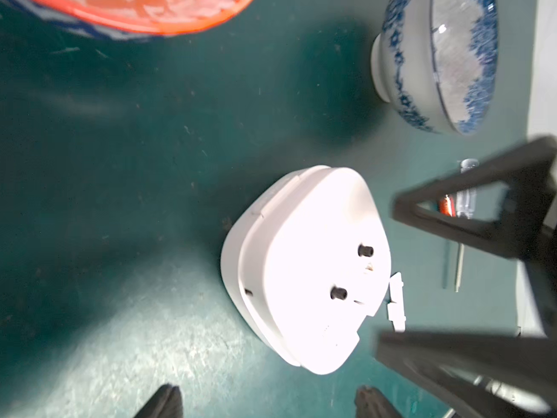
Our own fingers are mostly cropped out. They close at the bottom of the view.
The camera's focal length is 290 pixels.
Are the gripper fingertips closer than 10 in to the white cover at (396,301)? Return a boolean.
true

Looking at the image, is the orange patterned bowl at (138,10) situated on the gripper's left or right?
left

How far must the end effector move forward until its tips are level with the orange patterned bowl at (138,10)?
2.7 cm

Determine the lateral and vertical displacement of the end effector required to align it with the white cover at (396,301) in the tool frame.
11.5 cm to the right; 7.4 cm down

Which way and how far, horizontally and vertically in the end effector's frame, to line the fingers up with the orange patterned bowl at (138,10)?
3.3 cm to the left; 10.4 cm up

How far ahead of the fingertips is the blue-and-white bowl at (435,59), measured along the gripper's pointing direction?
11.6 cm

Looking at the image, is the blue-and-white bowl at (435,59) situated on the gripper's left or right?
right

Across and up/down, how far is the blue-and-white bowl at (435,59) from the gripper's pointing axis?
8.9 cm to the right; 10.0 cm up

